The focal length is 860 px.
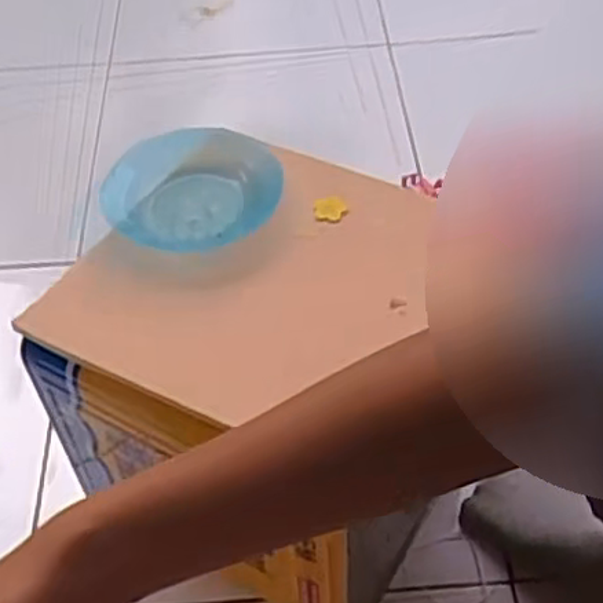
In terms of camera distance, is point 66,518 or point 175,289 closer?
point 66,518

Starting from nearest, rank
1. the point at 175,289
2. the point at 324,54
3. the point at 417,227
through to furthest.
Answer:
the point at 175,289, the point at 417,227, the point at 324,54

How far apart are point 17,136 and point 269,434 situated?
0.996m

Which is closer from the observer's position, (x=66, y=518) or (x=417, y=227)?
(x=66, y=518)

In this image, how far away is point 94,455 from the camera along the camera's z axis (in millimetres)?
629

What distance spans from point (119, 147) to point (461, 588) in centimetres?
83.9

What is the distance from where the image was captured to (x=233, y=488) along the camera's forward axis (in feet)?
1.057

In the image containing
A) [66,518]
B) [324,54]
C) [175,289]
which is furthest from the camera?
[324,54]

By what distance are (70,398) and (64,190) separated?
2.505 feet

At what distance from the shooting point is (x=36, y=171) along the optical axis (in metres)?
1.251

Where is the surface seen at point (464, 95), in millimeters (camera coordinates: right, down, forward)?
(263, -332, 1389)

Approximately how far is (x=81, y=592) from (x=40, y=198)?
106.0cm

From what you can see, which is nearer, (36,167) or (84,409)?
(84,409)

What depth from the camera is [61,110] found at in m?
1.190

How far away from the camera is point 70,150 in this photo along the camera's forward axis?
123.7cm

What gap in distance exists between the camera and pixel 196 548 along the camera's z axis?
32.4 centimetres

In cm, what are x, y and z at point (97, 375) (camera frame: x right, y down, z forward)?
(-13.1, 4.7, 54.8)

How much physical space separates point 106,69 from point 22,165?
203 mm

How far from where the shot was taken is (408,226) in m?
0.624

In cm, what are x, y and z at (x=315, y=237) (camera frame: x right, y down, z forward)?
(1.0, -4.5, 60.5)

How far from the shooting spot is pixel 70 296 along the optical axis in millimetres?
552

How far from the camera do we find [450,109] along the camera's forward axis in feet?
4.580

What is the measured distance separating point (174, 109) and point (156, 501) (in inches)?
39.66
